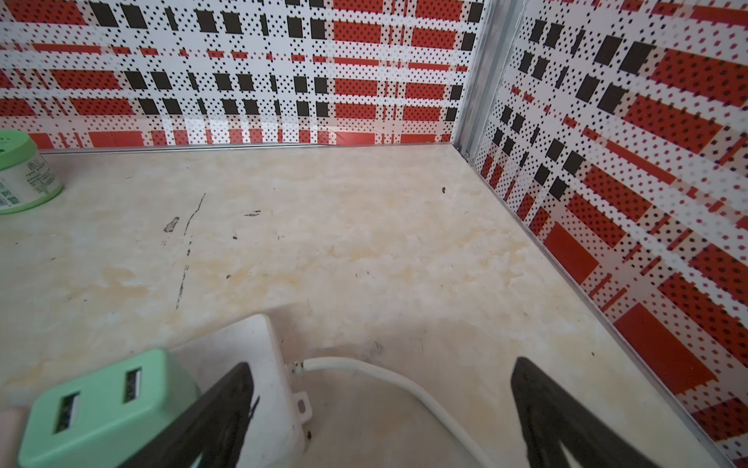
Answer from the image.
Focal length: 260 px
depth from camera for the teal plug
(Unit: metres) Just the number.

0.091

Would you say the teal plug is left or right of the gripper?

left

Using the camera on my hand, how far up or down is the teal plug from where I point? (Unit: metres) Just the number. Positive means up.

-0.009

